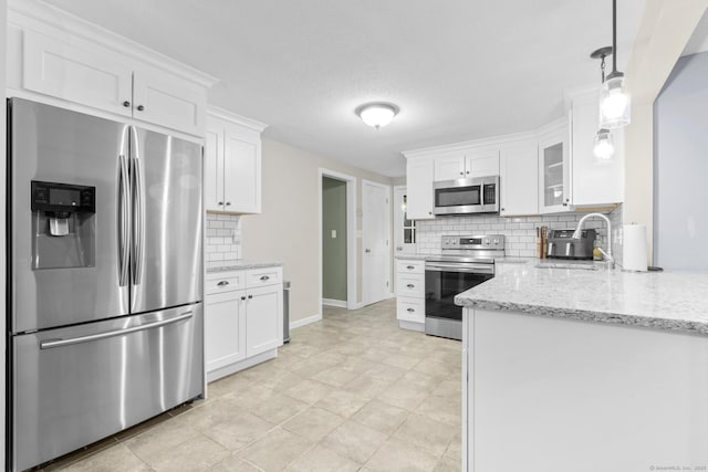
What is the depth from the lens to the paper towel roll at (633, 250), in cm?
198.8
